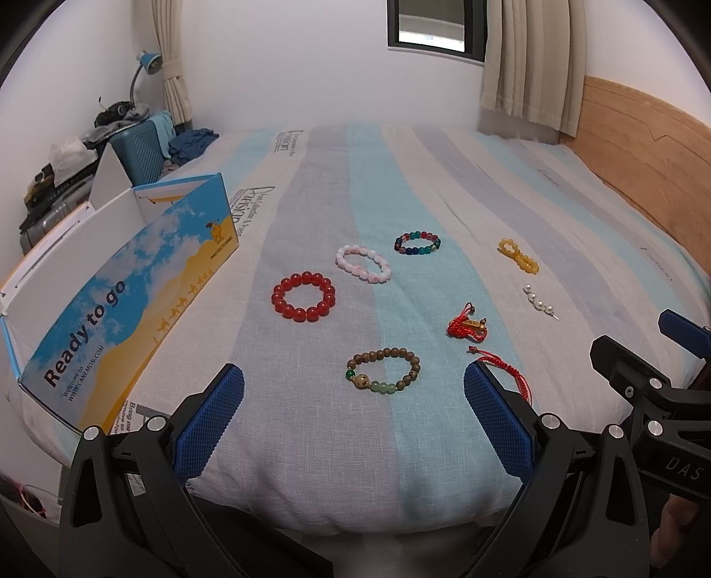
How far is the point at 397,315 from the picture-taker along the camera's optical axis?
0.30 metres

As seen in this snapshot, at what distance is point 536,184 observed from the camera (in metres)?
0.71

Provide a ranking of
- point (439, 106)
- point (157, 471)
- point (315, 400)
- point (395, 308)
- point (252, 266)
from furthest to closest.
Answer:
point (439, 106) > point (252, 266) > point (395, 308) > point (315, 400) > point (157, 471)

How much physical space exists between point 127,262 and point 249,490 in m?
0.23

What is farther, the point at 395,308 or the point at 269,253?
the point at 269,253

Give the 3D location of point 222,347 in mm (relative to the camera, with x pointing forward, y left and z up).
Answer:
(252, 133, -56)

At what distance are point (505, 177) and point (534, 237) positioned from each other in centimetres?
42.3

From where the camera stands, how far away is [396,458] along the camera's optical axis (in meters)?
0.18

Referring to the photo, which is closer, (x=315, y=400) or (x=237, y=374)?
(x=237, y=374)

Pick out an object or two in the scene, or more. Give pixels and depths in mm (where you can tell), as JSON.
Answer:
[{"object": "open box", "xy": [129, 289], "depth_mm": 200}, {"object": "wooden bead bracelet", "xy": [383, 369]}, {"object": "red bead bracelet", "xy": [303, 296]}]

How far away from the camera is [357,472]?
0.579 ft

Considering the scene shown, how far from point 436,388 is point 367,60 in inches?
51.67

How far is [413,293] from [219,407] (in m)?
0.27

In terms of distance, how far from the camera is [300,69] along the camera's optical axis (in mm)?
908

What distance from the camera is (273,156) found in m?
0.84

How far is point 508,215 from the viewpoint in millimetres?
505

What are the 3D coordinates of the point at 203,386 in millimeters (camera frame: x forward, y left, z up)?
(217, 140, -87)

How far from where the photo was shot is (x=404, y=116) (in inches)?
43.12
